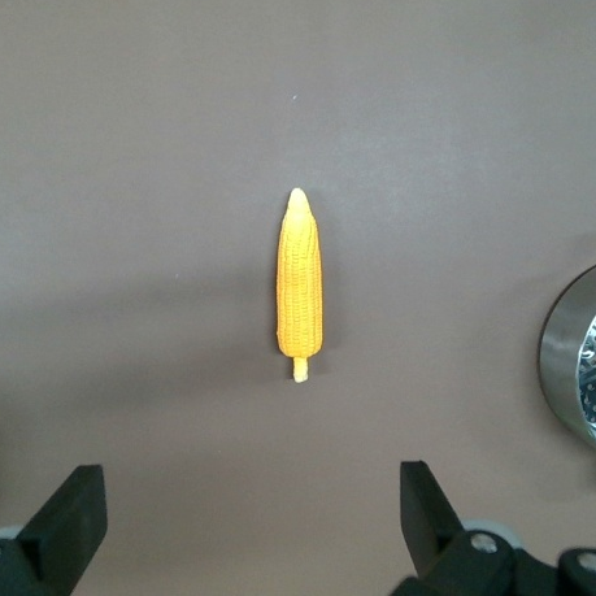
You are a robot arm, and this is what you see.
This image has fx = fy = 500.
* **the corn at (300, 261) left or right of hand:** Right.
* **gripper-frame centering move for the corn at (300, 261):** 0.028 meters to the right, 0.043 meters up.
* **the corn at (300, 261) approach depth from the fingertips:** 0.371 meters.
